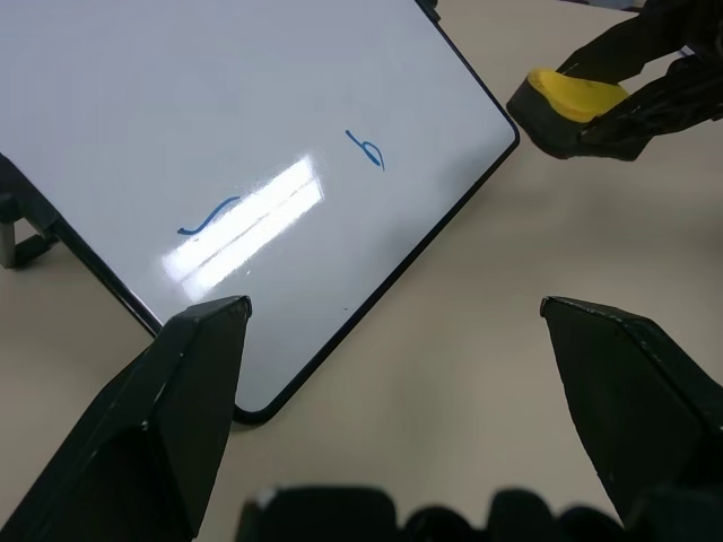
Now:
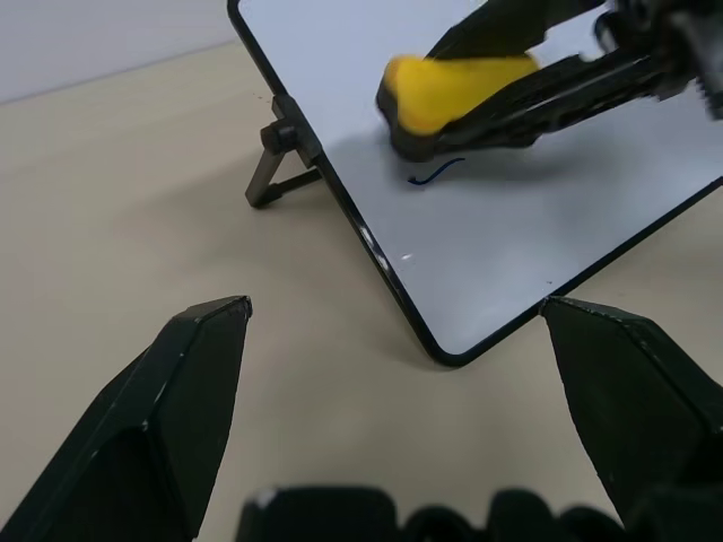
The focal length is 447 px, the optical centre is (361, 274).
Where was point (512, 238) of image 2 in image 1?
[299, 274]
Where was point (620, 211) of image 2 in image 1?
[402, 226]
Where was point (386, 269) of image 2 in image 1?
hidden
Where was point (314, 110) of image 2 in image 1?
[42, 167]
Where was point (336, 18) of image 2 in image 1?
[56, 51]
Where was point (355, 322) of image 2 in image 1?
hidden
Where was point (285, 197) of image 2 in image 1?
[50, 254]
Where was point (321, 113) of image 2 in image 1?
[52, 170]
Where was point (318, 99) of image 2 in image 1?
[45, 154]
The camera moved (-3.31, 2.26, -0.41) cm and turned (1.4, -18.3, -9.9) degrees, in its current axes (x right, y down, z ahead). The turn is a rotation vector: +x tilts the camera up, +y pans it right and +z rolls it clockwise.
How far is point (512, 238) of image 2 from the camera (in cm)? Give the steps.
In image 1: (299, 274)
Lens distortion: small
With the camera's turn undone = (299, 274) rotated by (-1.4, 18.3, 9.9) degrees = (442, 287)
Parallax in x = 442 − 512 = -70 px
Pixels from centre = 442 − 361 = 81 px
Depth = (focal length × move right − pixels from centre × move ahead) ÷ parallax = (447 × (-3.31) − 81 × (-0.41)) ÷ (-70) = (-1479.57 − (-33.21)) ÷ (-70) = -1446.36 ÷ (-70) = 20.7 cm
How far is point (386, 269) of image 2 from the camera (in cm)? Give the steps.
In image 1: hidden, so can't triangulate
Depth ≈ 19.0 cm
